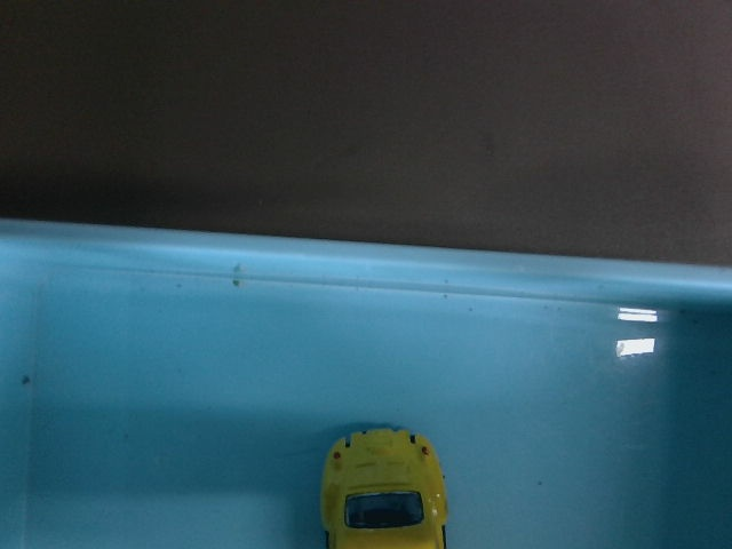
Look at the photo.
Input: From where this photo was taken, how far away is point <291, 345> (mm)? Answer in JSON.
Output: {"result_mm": 215}
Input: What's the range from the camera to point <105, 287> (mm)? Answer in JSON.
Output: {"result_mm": 217}
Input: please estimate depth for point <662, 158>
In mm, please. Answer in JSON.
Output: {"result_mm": 217}
